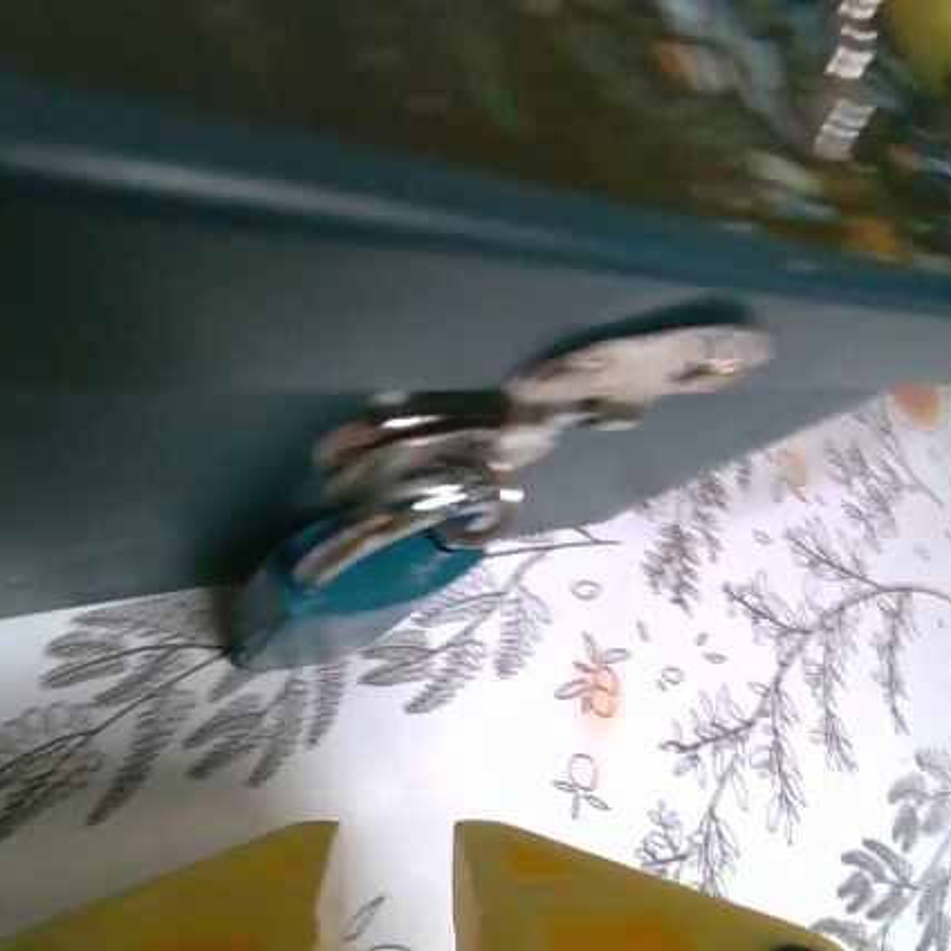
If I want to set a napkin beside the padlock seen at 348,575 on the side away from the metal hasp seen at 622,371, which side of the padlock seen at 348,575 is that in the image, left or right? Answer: left
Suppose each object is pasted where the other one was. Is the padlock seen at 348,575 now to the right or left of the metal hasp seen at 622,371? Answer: right
